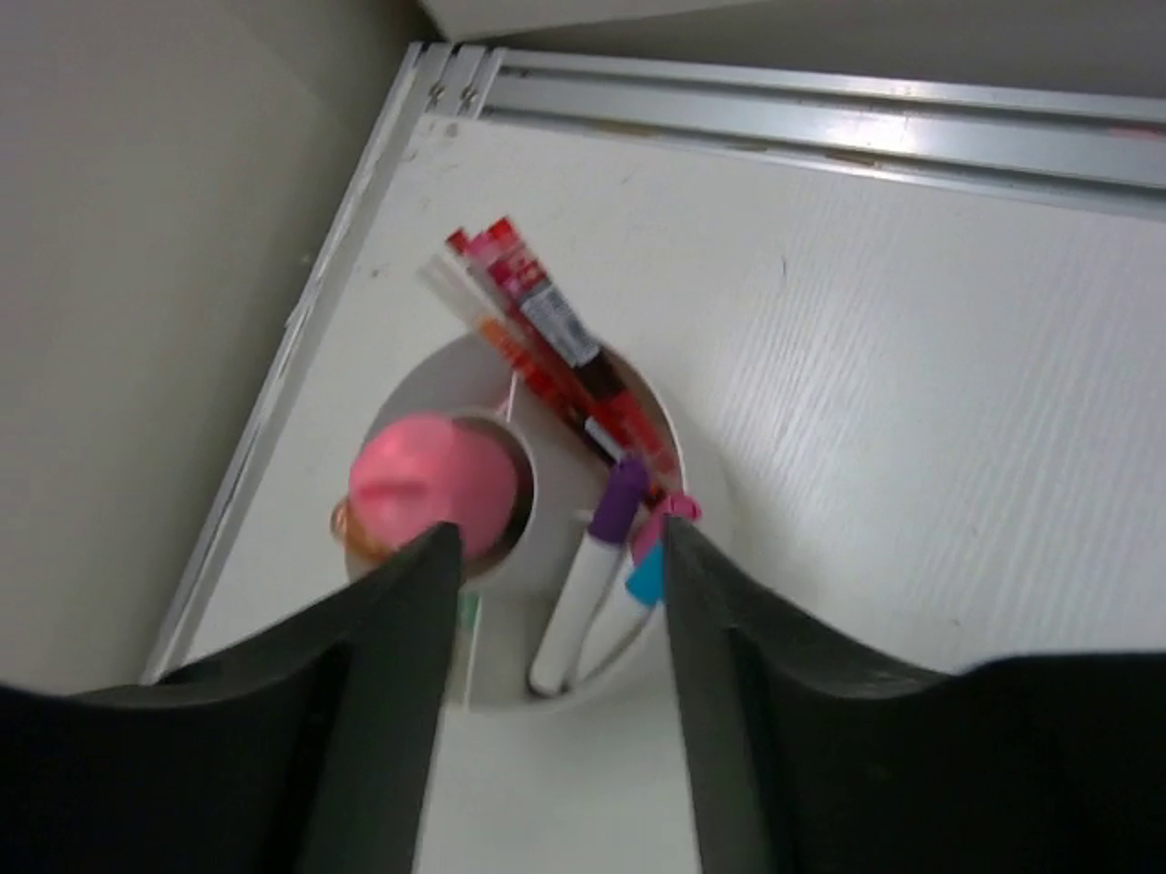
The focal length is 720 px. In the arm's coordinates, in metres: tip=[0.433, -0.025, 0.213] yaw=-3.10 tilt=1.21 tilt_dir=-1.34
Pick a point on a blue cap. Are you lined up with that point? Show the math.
Blue cap: pixel (645, 583)
Going straight down, the gripper lands at: (769, 596)
Gap right in the picture ≈ -0.016 m
Gap up in the picture ≈ -0.002 m
Picture right, in the arm's axes = (cos(yaw), sin(yaw)) = (cos(-3.10), sin(-3.10)) = (-0.999, -0.042)
Picture up, in the arm's axes = (-sin(yaw), cos(yaw)) = (0.042, -0.999)
Move = gap right · picture right + gap up · picture up = -0.016 · (-0.999, -0.042) + (-0.002) · (0.042, -0.999) = (0.016, 0.003) m
Goal = tip + move = (0.433, -0.025) + (0.016, 0.003) = (0.449, -0.022) m
Length of the move = √(0.016² + 0.003²) = 0.016 m
Lined up (within 0.02 m)? 0.016 < 0.02, so yes
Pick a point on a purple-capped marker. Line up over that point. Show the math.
Purple-capped marker: pixel (602, 547)
Going straight down, the gripper lands at: (769, 596)
Gap right in the picture ≈ -0.029 m
Gap up in the picture ≈ 0.009 m
Picture right, in the arm's axes = (cos(yaw), sin(yaw)) = (cos(-3.10), sin(-3.10)) = (-0.999, -0.042)
Picture up, in the arm's axes = (-sin(yaw), cos(yaw)) = (0.042, -0.999)
Move = gap right · picture right + gap up · picture up = -0.029 · (-0.999, -0.042) + 0.009 · (0.042, -0.999) = (0.029, -0.008) m
Goal = tip + move = (0.433, -0.025) + (0.029, -0.008) = (0.462, -0.033) m
Length of the move = √(0.029² + (-0.008)²) = 0.030 m
Lined up to begin with (within 0.02 m)? 0.030 ≥ 0.02, so no
